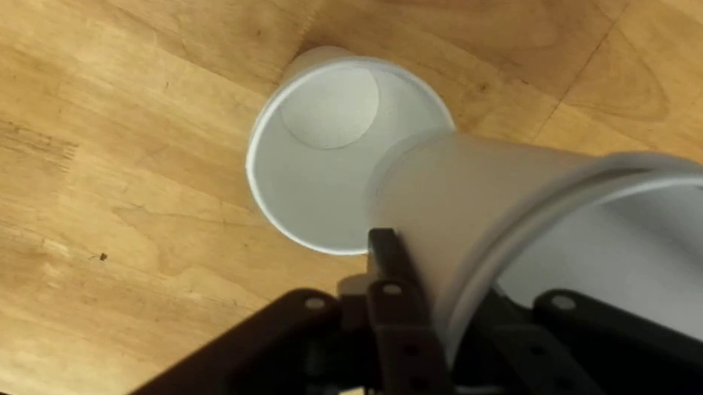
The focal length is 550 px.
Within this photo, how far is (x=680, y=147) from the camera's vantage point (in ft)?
1.266

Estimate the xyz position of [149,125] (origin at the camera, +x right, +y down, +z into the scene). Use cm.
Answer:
(-12.5, -4.5, 33.0)

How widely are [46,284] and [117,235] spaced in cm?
6.7

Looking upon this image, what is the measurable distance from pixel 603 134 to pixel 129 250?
326 millimetres

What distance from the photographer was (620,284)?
0.591 feet

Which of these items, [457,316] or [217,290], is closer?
[457,316]

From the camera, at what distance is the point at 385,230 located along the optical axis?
166 millimetres

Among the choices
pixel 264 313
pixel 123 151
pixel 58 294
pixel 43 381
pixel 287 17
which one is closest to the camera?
pixel 264 313

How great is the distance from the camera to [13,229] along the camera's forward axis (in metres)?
0.348

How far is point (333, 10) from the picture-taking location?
316 millimetres

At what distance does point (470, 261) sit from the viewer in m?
0.122

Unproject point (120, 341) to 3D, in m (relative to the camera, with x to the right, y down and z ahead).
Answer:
(-0.173, 0.108, 0.397)

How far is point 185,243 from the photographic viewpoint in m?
0.369

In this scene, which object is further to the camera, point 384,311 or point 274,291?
point 274,291

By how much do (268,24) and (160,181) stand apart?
0.123 m

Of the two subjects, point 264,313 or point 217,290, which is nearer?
point 264,313

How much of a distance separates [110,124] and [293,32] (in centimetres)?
12.6

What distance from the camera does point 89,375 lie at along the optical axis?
0.407 m

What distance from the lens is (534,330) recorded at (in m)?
0.107

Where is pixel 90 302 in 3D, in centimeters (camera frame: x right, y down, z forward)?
(-18.7, 7.5, 37.9)

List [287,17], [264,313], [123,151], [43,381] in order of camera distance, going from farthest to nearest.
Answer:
[43,381] → [123,151] → [287,17] → [264,313]

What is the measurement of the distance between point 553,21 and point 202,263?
0.274 m

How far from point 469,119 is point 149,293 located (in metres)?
0.251
